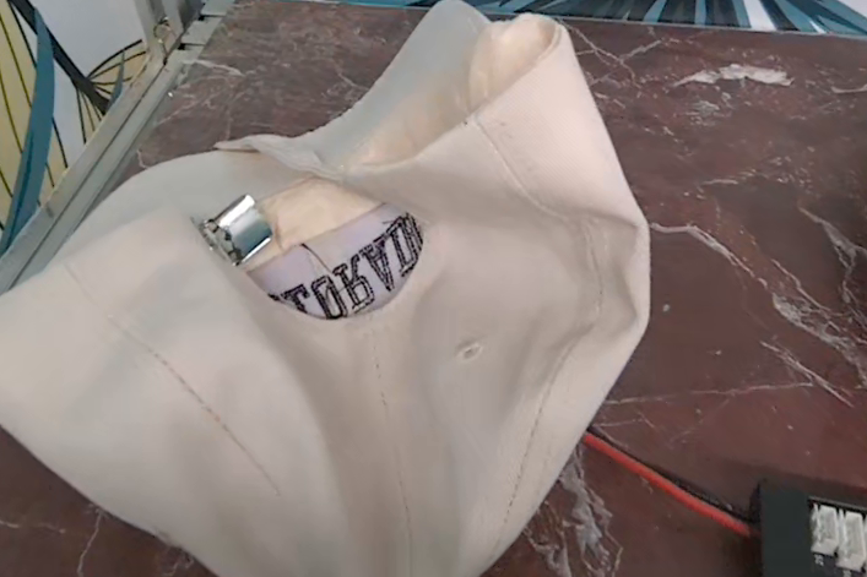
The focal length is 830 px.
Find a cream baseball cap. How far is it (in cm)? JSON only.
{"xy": [341, 453], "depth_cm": 23.3}
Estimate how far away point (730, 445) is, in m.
0.271
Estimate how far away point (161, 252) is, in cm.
25.9
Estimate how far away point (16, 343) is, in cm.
23.4
